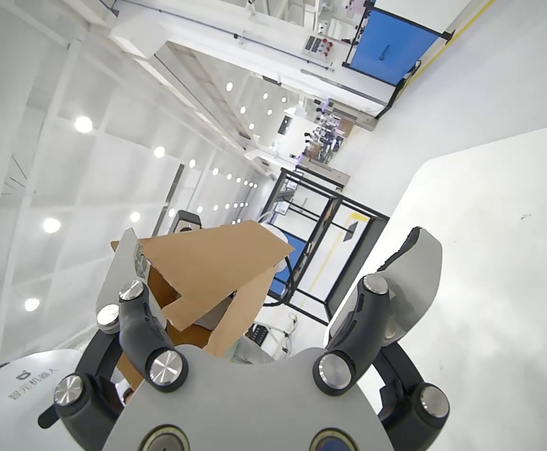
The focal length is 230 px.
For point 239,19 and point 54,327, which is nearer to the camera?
point 239,19

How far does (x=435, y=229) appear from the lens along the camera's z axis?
0.445m

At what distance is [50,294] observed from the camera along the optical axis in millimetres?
3353

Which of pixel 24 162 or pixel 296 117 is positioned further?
pixel 296 117

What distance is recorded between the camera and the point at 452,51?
237.8 centimetres

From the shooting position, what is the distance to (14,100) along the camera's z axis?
2.034 meters

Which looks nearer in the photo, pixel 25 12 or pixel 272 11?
pixel 25 12

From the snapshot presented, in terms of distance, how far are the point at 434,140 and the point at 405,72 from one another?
6.845 ft

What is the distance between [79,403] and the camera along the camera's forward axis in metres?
0.057

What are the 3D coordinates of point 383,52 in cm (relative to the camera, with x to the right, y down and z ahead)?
(157.2, -249.6, 320.6)

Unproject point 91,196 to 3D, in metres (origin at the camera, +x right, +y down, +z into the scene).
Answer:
(-3.001, -0.432, 3.396)

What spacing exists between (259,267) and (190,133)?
5451 mm

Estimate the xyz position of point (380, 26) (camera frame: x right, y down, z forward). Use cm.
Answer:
(138.5, -258.3, 282.6)

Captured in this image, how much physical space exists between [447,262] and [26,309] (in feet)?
16.597

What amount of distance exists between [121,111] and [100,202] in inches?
60.60

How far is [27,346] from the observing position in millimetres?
3264

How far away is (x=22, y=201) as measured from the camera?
8.317 ft

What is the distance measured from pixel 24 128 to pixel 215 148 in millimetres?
3802

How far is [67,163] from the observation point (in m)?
2.885

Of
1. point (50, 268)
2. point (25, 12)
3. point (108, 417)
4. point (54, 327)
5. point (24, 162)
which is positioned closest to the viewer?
point (108, 417)

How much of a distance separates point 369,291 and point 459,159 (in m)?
0.537

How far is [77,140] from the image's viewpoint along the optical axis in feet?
9.460

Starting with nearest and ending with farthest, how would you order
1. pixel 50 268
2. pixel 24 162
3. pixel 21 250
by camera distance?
pixel 24 162
pixel 21 250
pixel 50 268
